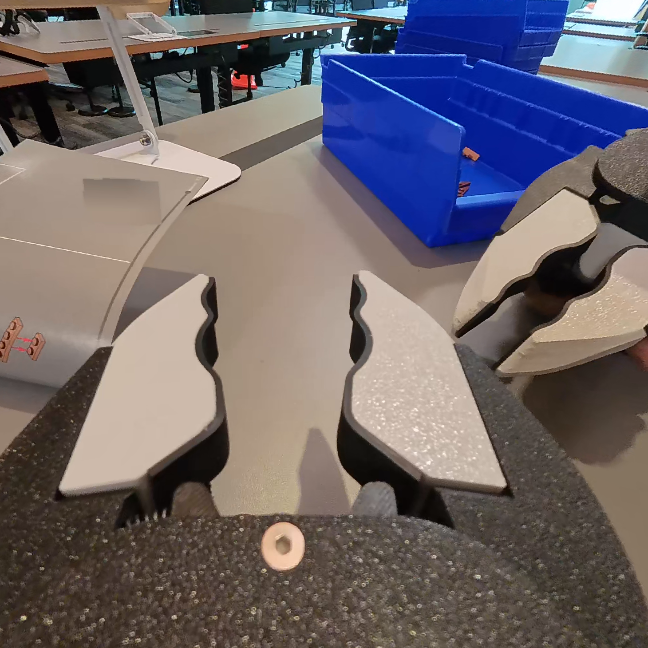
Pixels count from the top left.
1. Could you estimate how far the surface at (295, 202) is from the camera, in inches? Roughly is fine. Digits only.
14
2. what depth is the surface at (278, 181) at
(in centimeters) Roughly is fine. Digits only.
39
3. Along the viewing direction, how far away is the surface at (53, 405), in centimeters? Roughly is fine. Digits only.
7
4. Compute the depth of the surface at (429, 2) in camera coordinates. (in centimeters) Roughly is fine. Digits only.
81
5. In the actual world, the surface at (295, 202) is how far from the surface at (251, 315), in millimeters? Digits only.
172
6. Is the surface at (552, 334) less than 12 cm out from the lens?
No.
